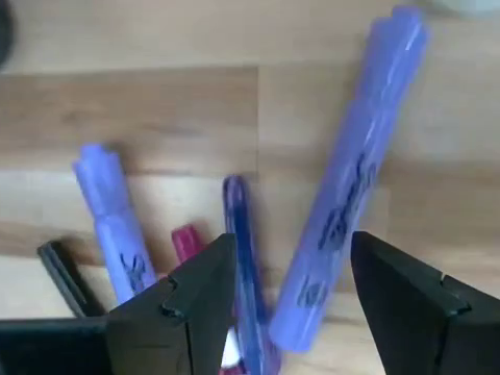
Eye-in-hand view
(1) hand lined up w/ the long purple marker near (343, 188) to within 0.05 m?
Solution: Yes
